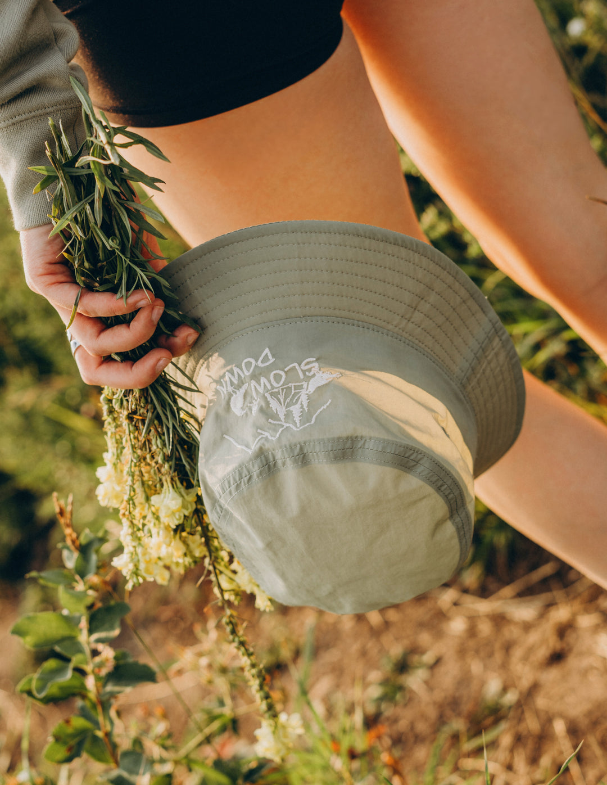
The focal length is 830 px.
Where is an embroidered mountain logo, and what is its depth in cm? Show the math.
Position in the image: (273, 396)
Opposite edges: (230, 406), (339, 374)
Span in the image = √((339 − 230)² + (406 − 374)²) = 114 px
True span ≈ 6.9 cm
Depth = focal length × true span / span in the image = 830 × 6.9 / 114 = 50.2 cm
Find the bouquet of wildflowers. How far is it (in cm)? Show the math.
Position in the image: (154, 409)
Opposite edges: (73, 79), (262, 753)
Span in the image = √((262 − 73)² + (753 − 79)²) = 700 px
True span ≈ 47.2 cm
Depth = focal length × true span / span in the image = 830 × 47.2 / 700 = 56.0 cm
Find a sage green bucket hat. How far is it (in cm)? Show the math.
Position in the image: (342, 406)
Opposite edges: (304, 220), (386, 604)
Span in the image = √((386 − 304)² + (604 − 220)²) = 393 px
True span ≈ 24.8 cm
Depth = focal length × true span / span in the image = 830 × 24.8 / 393 = 52.4 cm
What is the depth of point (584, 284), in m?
0.63
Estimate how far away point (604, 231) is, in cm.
61.6
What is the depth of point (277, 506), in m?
0.50
